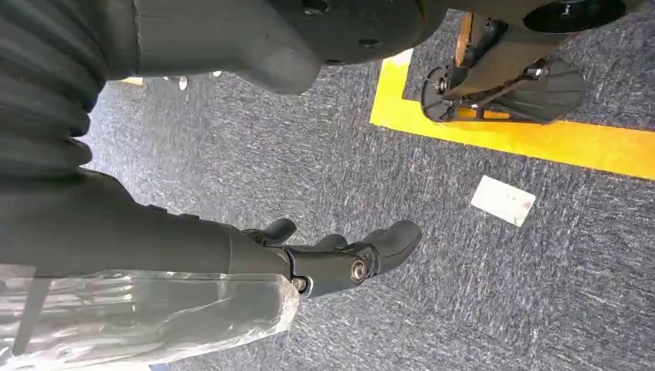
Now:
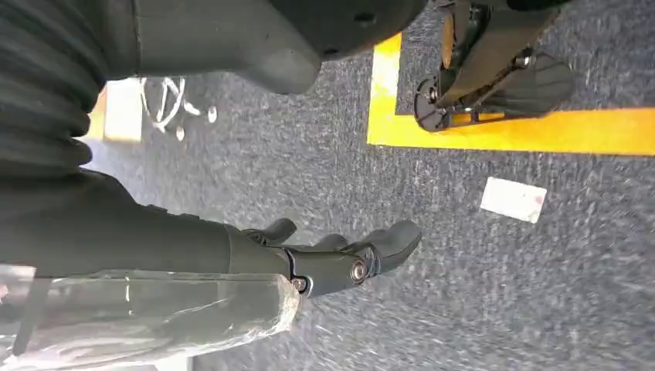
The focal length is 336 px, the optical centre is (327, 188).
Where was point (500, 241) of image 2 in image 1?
[483, 239]
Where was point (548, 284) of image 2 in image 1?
[520, 285]
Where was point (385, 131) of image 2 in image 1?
[389, 113]
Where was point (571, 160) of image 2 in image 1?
[565, 171]
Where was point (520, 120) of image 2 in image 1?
[523, 124]
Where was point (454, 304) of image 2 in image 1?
[430, 290]
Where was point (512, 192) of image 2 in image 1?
[503, 193]
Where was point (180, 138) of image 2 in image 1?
[182, 88]
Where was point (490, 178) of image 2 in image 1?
[485, 177]
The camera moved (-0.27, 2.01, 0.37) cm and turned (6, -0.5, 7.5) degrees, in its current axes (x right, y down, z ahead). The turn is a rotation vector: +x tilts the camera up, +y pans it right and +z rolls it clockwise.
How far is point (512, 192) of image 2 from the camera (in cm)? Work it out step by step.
Match in image 1: (503, 193)
Lens distortion: small
With the camera's turn undone = (503, 193) rotated by (-6, 0.5, -7.5) degrees = (509, 205)
Shift in y = 205 − 192 = 13 px
Pixels from centre = 205 − 188 = 17 px
Depth = (focal length × move down − pixels from centre × move ahead) / shift = (336 × 2.01 − 17 × 0.37) / 13 = (675.36 − 6.29) / 13 = 669.07 / 13 = 51.5 cm
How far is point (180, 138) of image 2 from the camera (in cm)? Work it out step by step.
Match in image 1: (182, 88)
Lens distortion: small
With the camera's turn undone = (182, 88) rotated by (-6, 0.5, -7.5) degrees = (179, 144)
Shift in y = 144 − 138 = 6 px, too small to triangulate
Depth ≈ 113.3 cm
